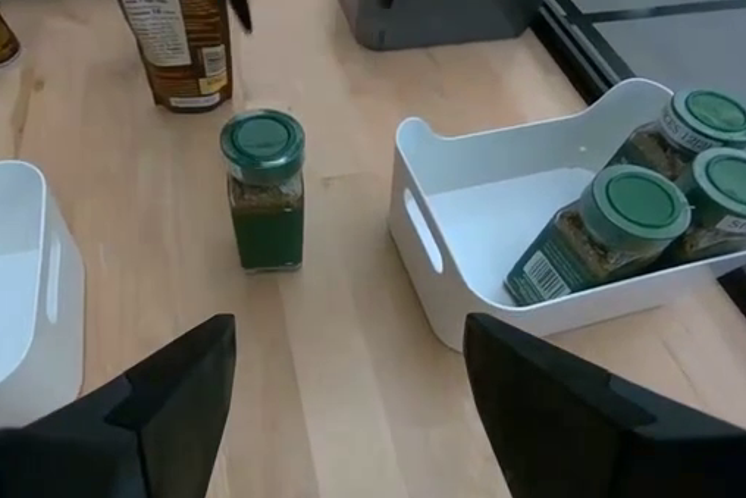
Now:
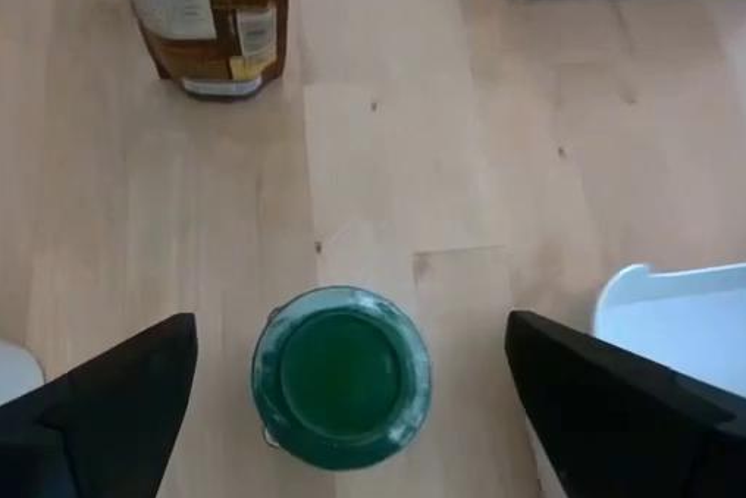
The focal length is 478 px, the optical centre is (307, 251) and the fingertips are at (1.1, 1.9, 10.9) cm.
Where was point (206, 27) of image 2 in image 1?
[185, 56]
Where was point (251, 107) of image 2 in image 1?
[214, 116]
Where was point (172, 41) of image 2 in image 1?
[164, 68]
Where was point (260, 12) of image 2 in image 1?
[215, 46]
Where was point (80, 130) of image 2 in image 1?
[105, 135]
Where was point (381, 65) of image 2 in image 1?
[292, 88]
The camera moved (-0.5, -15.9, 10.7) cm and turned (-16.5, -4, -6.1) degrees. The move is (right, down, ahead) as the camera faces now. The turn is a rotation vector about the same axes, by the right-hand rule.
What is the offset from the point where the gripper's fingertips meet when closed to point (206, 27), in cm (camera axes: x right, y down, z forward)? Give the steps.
Same point in image 1: (185, 56)
Lens distortion: small
Without the rotation = (185, 56) rotated by (16.5, 4, 6.1) degrees = (234, -140)
Parallax in y = -140 - 27 = -167 px
Pixels from centre = -140 - 251 = -391 px
Depth = (focal length * move down - pixels from centre * move ahead) / parallax = (478 * (-15.9) - (-391) * 10.7) / (-167) = (-7600.2 - (-4183.7)) / (-167) = -3416.5 / (-167) = 20.5 cm
Right of the camera = (x - centre x) * depth / focal length = (206 - 307) * 20.5 / 478 = -4.3 cm
Down from the camera = (y - centre y) * depth / focal length = (27 - 251) * 20.5 / 478 = -9.6 cm
From the fingertips = (right, down, depth) - fingertips = (-4.3, -9.6, 20.5) - (1.1, 1.9, 10.9) = (-5.4, -11.5, 9.6) cm
Between the fingers? no
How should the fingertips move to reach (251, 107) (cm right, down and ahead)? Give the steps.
Same point in image 1: (214, 116)
Lens distortion: small
Without the rotation = (214, 116) rotated by (16.5, 4, 6.1) degrees = (263, -57)
Parallax in y = -57 - 107 = -164 px
Pixels from centre = -57 - 251 = -308 px
Depth = (focal length * move down - pixels from centre * move ahead) / parallax = (478 * (-15.9) - (-308) * 10.7) / (-164) = (-7600.2 - (-3295.6)) / (-164) = -4304.6 / (-164) = 26.2 cm
Right of the camera = (x - centre x) * depth / focal length = (251 - 307) * 26.2 / 478 = -3.1 cm
Down from the camera = (y - centre y) * depth / focal length = (107 - 251) * 26.2 / 478 = -7.9 cm
From the fingertips = (right, down, depth) - fingertips = (-3.1, -7.9, 26.2) - (1.1, 1.9, 10.9) = (-4.2, -9.8, 15.3) cm
Between the fingers? no
